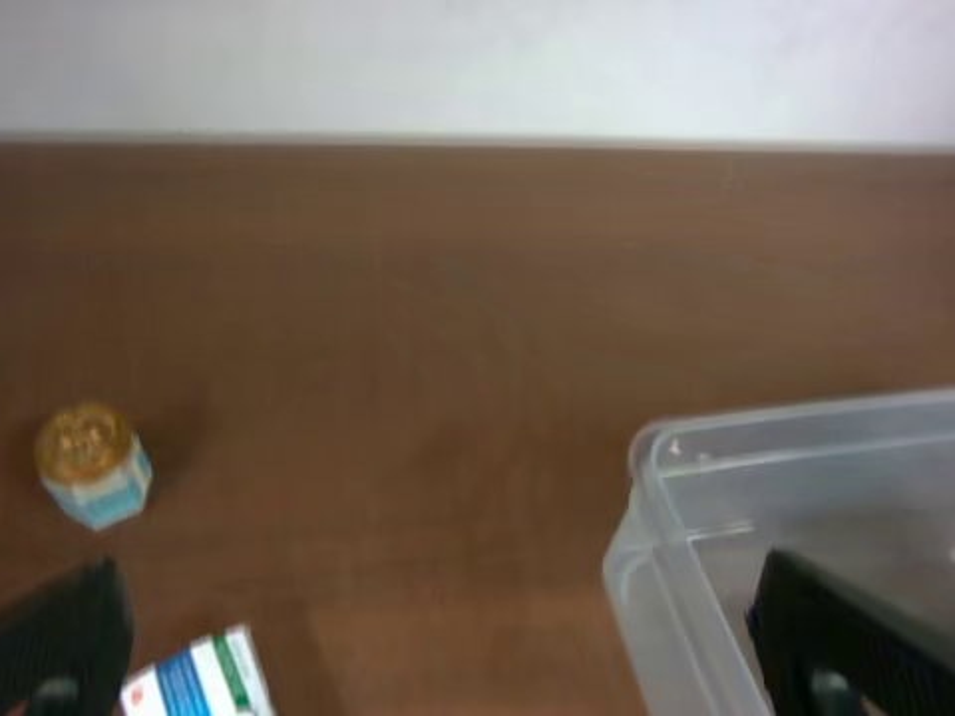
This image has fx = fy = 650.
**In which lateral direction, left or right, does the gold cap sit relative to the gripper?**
left

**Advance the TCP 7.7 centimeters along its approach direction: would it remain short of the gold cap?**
yes

